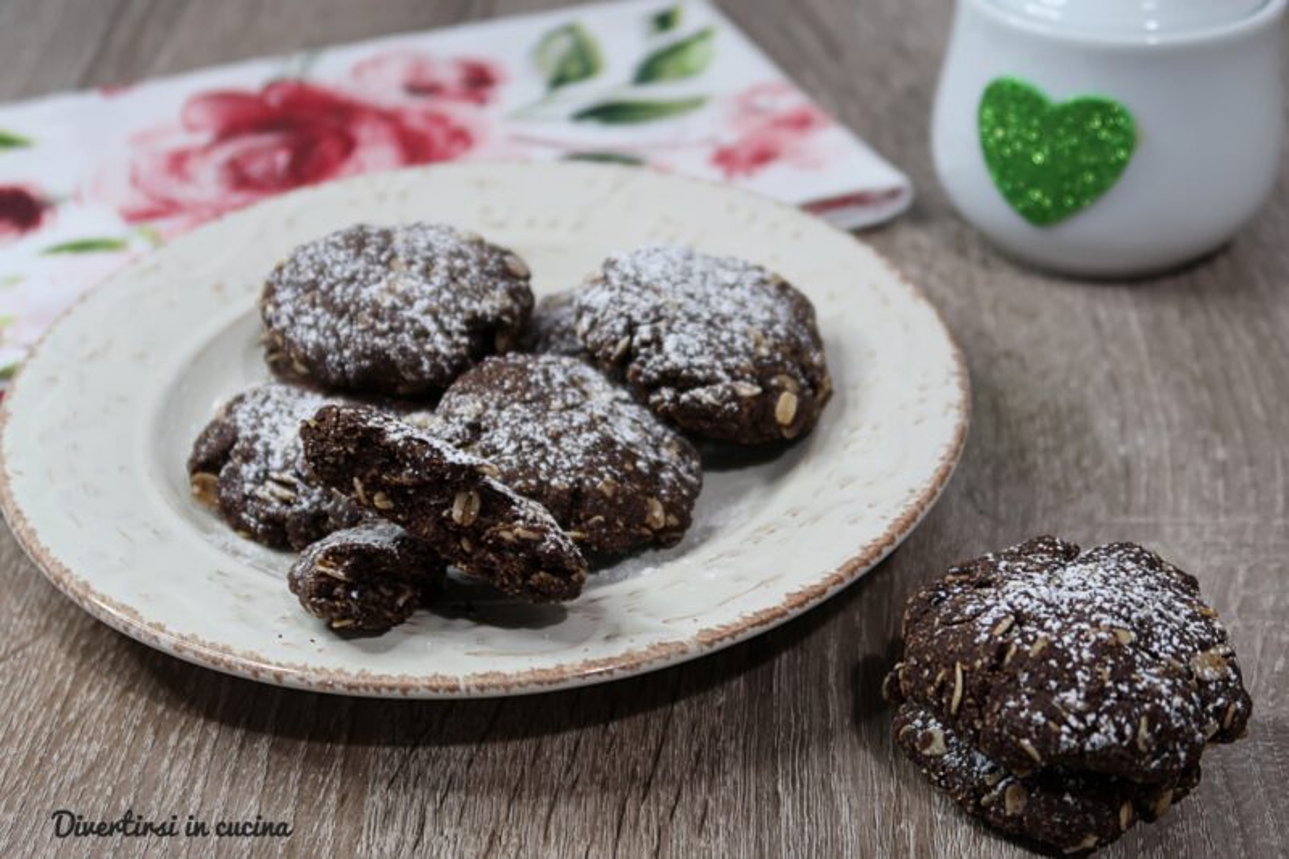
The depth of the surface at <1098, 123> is 517 millimeters.
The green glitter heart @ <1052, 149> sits 525 millimeters from the camera.
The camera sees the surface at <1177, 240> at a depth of 537 millimeters.
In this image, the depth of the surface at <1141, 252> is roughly 541 millimeters.
